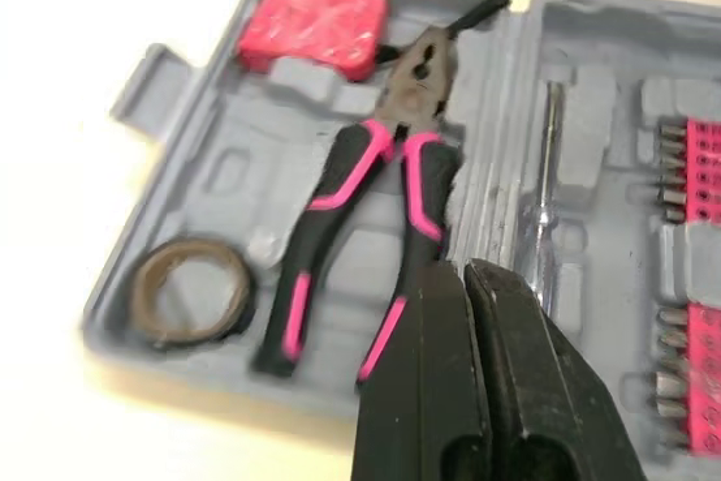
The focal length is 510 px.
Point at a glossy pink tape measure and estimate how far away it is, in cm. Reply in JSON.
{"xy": [322, 11], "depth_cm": 22.2}
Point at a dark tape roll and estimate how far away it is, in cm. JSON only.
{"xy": [175, 252], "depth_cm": 18.1}
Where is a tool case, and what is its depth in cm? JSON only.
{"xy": [577, 224], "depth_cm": 18.6}
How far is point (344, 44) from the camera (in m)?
0.22
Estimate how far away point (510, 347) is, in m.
0.07
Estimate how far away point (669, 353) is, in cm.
16.7
